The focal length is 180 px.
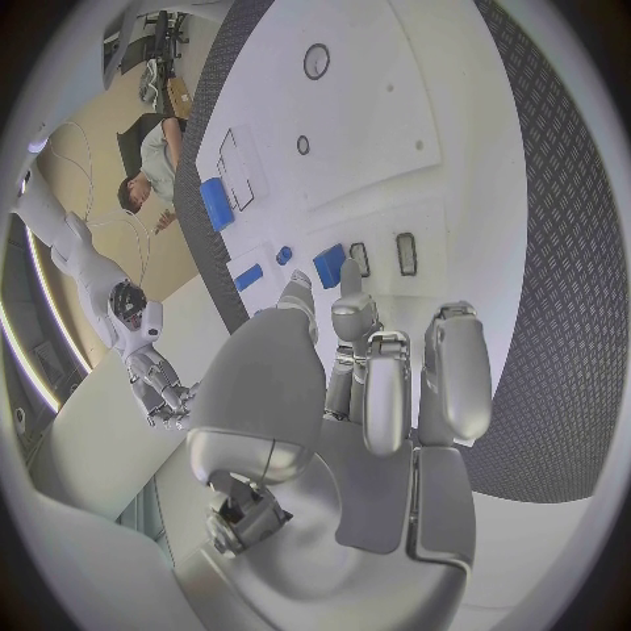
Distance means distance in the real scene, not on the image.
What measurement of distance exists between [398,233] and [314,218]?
0.07m

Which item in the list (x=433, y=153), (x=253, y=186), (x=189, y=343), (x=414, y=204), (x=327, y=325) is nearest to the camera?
(x=433, y=153)

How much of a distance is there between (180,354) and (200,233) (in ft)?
4.23

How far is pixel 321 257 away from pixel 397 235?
2.16 inches

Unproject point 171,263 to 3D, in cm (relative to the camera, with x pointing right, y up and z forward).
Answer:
(-115.9, 35.4, 111.1)

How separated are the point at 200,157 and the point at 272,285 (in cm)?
22.6

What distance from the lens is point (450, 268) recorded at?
0.09 m

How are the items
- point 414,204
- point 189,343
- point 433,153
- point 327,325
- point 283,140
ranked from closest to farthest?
1. point 433,153
2. point 414,204
3. point 283,140
4. point 327,325
5. point 189,343

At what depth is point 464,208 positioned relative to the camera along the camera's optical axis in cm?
7.1

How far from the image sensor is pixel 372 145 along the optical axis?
82 millimetres

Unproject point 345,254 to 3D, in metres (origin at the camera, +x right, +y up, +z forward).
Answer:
(0.022, 0.041, 0.137)

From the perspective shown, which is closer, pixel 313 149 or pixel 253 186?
pixel 313 149

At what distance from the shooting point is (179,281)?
1.20 metres

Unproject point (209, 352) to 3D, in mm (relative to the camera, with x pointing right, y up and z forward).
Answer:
(-970, -243, 1423)

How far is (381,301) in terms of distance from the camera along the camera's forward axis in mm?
139

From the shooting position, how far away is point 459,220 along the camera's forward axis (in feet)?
0.25

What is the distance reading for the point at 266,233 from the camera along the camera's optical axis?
197mm

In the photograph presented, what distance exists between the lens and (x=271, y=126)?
0.386ft

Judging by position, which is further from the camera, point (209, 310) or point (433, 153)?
point (209, 310)

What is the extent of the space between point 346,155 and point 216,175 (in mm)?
216

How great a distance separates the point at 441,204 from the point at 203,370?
1.74 metres

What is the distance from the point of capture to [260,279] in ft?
0.78
